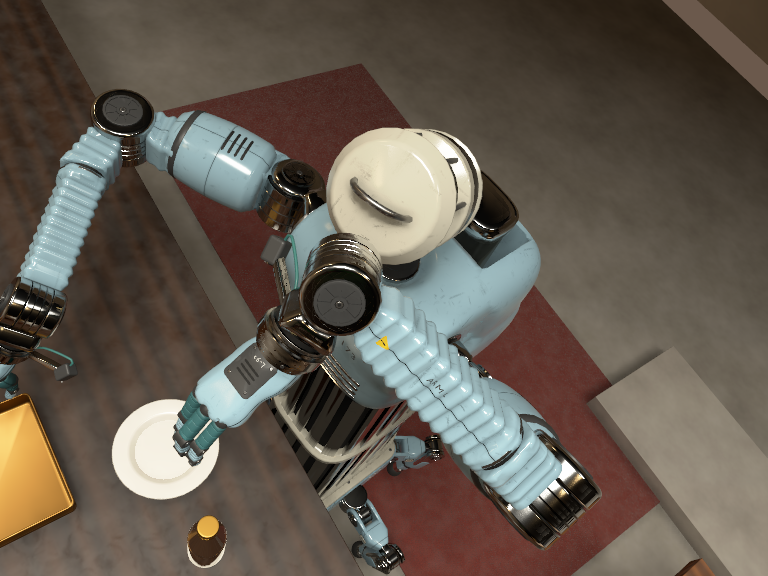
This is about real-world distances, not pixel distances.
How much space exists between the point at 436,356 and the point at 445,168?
204mm

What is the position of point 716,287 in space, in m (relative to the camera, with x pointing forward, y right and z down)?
(2.837, 1.446, -0.002)

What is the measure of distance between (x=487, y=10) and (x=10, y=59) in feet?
8.593

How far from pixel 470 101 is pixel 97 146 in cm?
236.8

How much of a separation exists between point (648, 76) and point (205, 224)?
2.575 metres

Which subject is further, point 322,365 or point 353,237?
point 322,365

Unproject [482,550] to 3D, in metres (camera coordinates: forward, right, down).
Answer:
(1.988, 0.300, 0.800)

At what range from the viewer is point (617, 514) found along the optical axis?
2.158 metres

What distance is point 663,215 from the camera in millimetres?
2996

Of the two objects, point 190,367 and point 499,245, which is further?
point 190,367

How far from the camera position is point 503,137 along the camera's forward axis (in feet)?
9.867

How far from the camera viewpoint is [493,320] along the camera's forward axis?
3.381 feet

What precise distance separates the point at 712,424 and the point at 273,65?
2295 millimetres

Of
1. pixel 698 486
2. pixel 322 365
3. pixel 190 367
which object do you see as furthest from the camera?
pixel 698 486

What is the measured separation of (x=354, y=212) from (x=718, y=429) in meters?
2.170

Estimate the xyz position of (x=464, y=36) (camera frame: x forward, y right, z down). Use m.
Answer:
(3.337, 0.412, -1.286)

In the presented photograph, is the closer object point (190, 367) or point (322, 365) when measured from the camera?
point (322, 365)

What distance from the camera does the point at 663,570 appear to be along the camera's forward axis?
82.99 inches

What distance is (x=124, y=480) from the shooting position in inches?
43.49

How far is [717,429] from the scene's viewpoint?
2.349 metres

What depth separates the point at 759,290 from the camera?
2893 millimetres

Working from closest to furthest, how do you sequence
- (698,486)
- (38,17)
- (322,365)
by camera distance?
(322,365) → (38,17) → (698,486)

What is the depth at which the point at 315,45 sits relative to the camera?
302.2 centimetres
